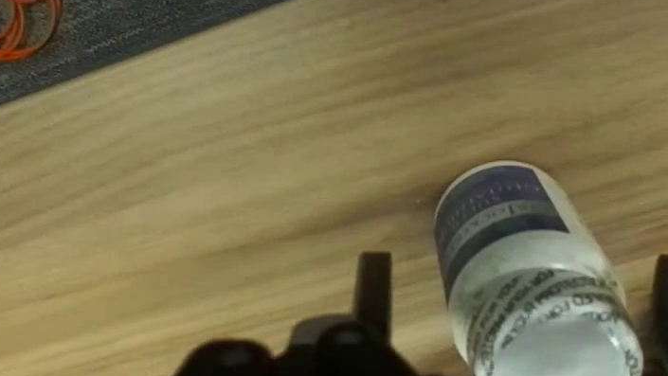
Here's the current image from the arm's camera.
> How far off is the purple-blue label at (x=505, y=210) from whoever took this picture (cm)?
18.9 cm
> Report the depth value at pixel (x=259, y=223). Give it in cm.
23.9 cm
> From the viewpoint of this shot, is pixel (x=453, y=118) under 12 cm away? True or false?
false
